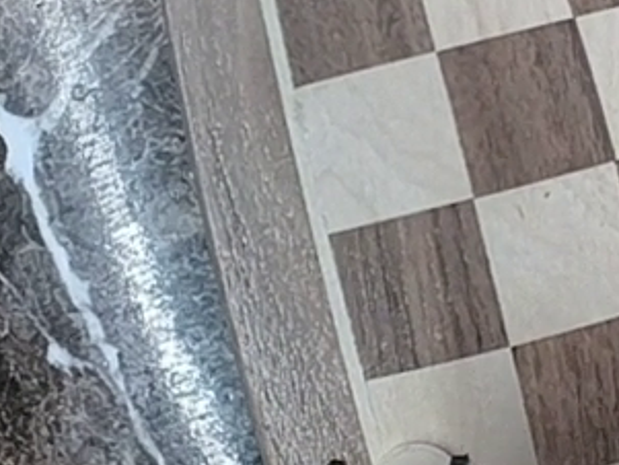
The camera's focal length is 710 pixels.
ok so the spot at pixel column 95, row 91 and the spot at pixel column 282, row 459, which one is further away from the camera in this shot spot at pixel column 95, row 91
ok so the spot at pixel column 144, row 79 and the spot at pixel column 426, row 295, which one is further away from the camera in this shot spot at pixel column 144, row 79
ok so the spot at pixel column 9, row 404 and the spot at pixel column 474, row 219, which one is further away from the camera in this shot spot at pixel column 9, row 404
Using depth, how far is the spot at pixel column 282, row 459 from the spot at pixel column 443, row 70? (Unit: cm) 9
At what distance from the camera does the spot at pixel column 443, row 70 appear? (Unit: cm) 14
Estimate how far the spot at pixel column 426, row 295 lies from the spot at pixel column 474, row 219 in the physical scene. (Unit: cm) 2
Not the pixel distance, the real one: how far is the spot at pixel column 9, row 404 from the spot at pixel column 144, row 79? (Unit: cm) 10
